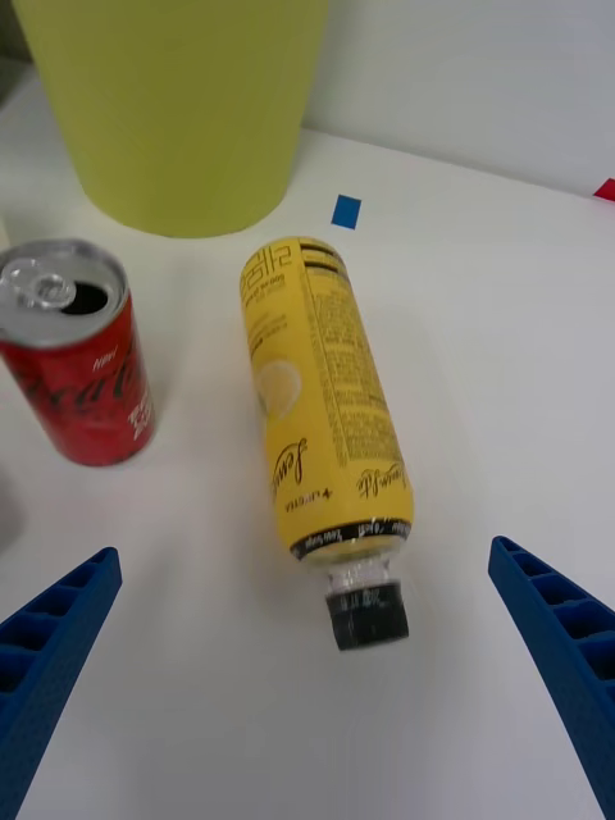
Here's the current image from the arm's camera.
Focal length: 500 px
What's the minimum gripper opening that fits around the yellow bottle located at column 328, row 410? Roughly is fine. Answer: Approximately 6cm.
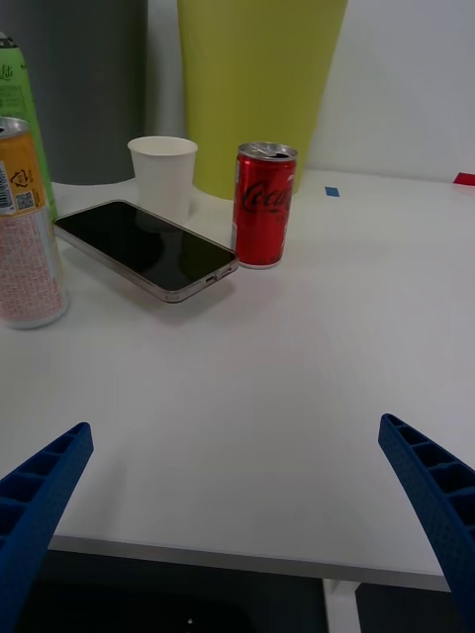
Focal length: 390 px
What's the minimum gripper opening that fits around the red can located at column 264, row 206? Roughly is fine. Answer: Approximately 5cm.
